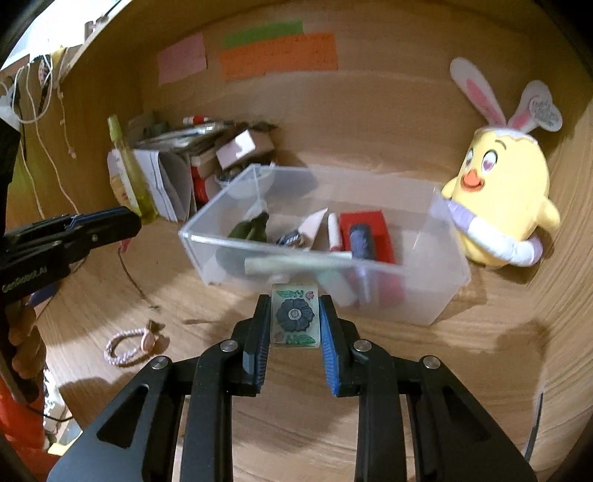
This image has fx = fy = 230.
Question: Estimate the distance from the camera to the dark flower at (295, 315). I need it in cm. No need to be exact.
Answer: about 11 cm

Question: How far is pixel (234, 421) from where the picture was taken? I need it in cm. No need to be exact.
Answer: about 14 cm

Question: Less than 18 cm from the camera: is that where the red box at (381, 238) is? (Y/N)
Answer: N

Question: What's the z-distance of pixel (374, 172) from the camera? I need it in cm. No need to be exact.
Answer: about 35 cm

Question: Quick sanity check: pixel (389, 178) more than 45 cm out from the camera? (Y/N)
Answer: N

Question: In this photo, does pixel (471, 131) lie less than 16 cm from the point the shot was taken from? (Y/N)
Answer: N

